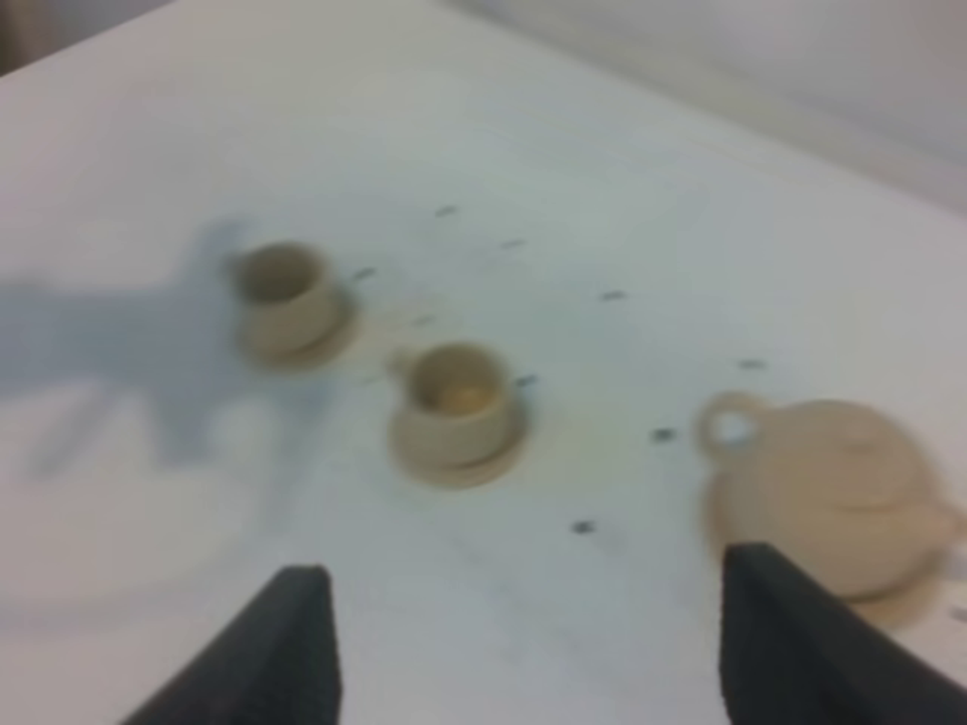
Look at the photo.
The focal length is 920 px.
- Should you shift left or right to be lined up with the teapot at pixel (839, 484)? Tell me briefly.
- Right, as far as I can tell.
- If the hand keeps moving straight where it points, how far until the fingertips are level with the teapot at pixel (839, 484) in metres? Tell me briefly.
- 0.222 m more.
